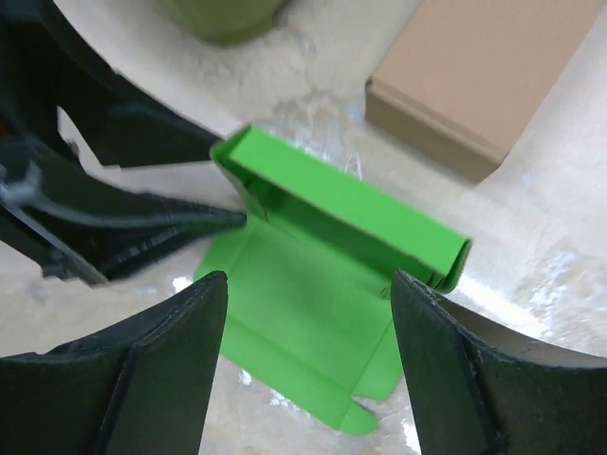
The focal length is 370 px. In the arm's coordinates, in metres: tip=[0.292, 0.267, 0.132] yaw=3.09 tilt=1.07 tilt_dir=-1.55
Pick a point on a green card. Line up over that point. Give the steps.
Green card: pixel (313, 261)
Where the gripper would land: (331, 289)
Offset right in the picture: about -0.012 m
Offset up in the picture: about 0.019 m
Picture right, in the arm's axes = (cos(yaw), sin(yaw)) = (cos(3.09), sin(3.09)) = (-0.999, 0.052)
Picture up, in the arm's axes = (-sin(yaw), cos(yaw)) = (-0.052, -0.999)
Move = offset right * picture right + offset up * picture up = -0.012 * (-0.999, 0.052) + 0.019 * (-0.052, -0.999) = (0.011, -0.020) m
Target = tip + move = (0.292, 0.267) + (0.011, -0.020) = (0.303, 0.247) m
Length of the move = sqrt(0.011^2 + (-0.020)^2) = 0.023 m
Lined up already (within 0.02 m)? 0.023 >= 0.02, so no
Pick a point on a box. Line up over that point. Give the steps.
Box: pixel (458, 87)
Where the gripper would land: (331, 289)
Offset right in the picture: about 0.079 m
Offset up in the picture: about 0.111 m
Picture right, in the arm's axes = (cos(yaw), sin(yaw)) = (cos(3.09), sin(3.09)) = (-0.999, 0.052)
Picture up, in the arm's axes = (-sin(yaw), cos(yaw)) = (-0.052, -0.999)
Move = offset right * picture right + offset up * picture up = 0.079 * (-0.999, 0.052) + 0.111 * (-0.052, -0.999) = (-0.085, -0.107) m
Target = tip + move = (0.292, 0.267) + (-0.085, -0.107) = (0.207, 0.160) m
Length of the move = sqrt((-0.085)^2 + (-0.107)^2) = 0.137 m
Lined up already (within 0.02 m)? 0.137 >= 0.02, so no
